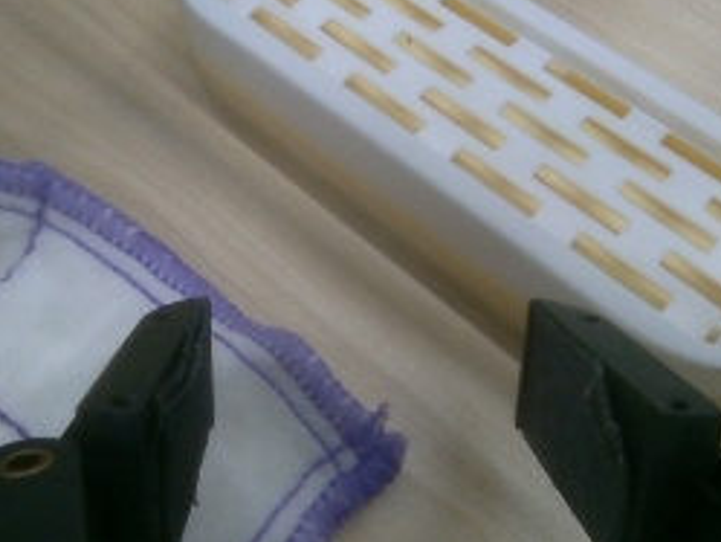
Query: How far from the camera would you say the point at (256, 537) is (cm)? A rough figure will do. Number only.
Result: 11
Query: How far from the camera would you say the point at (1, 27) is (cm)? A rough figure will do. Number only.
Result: 17
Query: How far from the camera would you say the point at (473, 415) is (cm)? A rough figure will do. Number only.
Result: 13
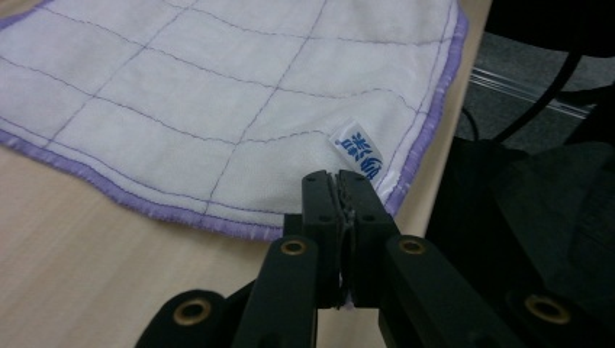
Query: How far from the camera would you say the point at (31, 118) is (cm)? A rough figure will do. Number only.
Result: 16
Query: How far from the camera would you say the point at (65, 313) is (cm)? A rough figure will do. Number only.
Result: 11
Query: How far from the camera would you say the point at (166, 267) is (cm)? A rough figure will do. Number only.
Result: 13
